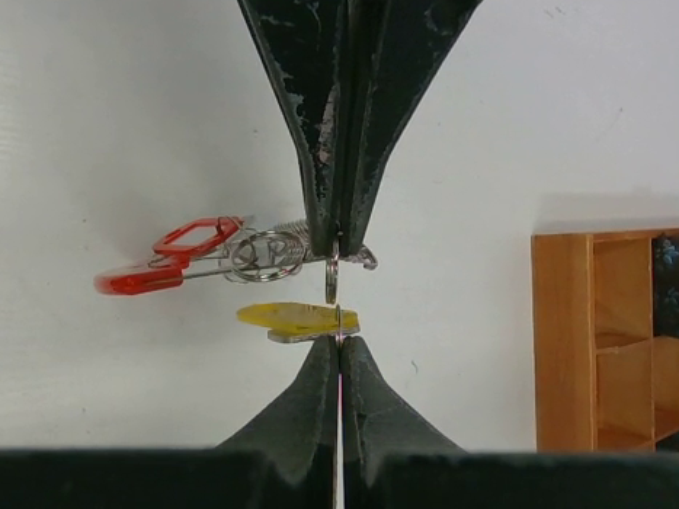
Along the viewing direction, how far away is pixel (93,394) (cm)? 25.5 cm
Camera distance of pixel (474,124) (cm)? 39.7 cm
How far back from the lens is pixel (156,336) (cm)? 27.2 cm
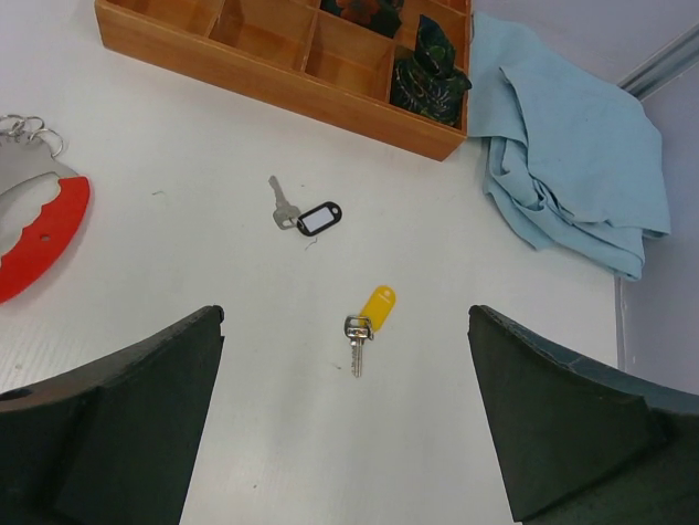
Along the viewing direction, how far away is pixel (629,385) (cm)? 8.0 cm
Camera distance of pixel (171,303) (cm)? 33.3 cm
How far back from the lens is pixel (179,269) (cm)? 34.3 cm
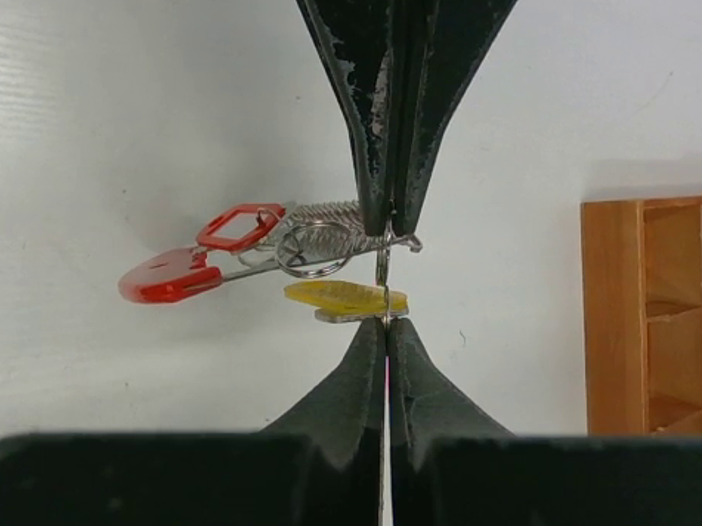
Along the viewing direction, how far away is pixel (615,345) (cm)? 40.4 cm
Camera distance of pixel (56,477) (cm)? 3.3 cm
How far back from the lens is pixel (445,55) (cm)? 10.3 cm
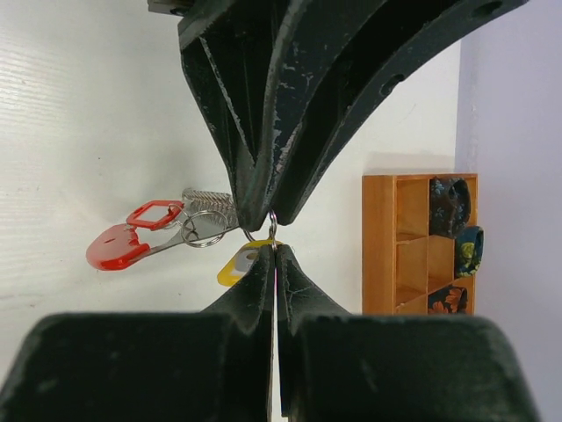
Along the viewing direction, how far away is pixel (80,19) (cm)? 24.1 cm
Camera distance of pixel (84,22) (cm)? 24.3 cm
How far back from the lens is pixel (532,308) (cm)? 55.0 cm
